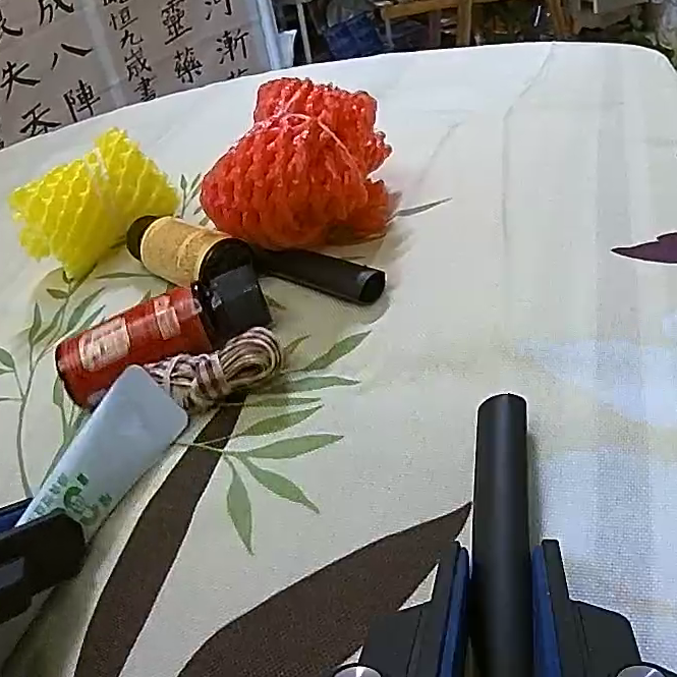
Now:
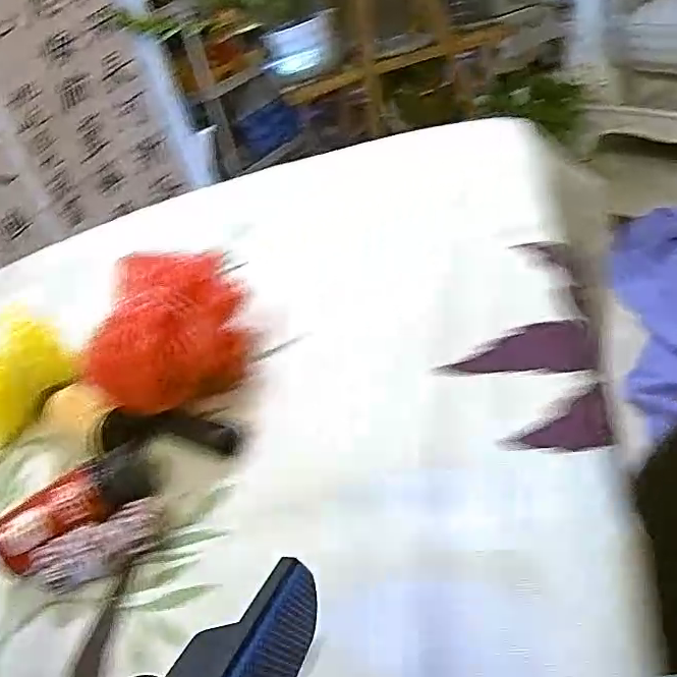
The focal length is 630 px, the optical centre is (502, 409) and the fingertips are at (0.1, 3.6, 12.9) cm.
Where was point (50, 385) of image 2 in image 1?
[143, 215]
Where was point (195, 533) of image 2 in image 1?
[316, 378]
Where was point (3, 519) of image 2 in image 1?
[71, 341]
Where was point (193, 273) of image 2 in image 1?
[343, 109]
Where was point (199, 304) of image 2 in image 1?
[344, 142]
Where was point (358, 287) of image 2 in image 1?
[510, 164]
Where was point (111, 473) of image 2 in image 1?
[217, 298]
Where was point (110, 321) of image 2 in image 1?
[242, 142]
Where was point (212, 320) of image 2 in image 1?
[363, 159]
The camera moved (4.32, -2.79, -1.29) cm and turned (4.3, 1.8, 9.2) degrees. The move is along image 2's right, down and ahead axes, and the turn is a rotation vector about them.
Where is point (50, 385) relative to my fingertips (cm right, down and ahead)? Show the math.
In image 1: (143, 215)
Lens distortion: too large to triangulate
Depth ≈ 25.1 cm
Right of the camera ≈ -22.3 cm
Down from the camera ≈ -1.2 cm
From the fingertips = (right, down, depth) − fingertips = (-22.3, -1.2, 25.1) − (0.1, 3.6, 12.9) = (-22.4, -4.8, 12.2) cm
Between the fingers? no
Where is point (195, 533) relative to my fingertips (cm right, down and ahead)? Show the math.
In image 1: (316, 378)
Lens distortion: too large to triangulate
Depth ≈ 18.6 cm
Right of the camera ≈ -10.1 cm
Down from the camera ≈ 4.1 cm
From the fingertips = (right, down, depth) − fingertips = (-10.1, 4.1, 18.6) − (0.1, 3.6, 12.9) = (-10.2, 0.5, 5.7) cm
Between the fingers? no
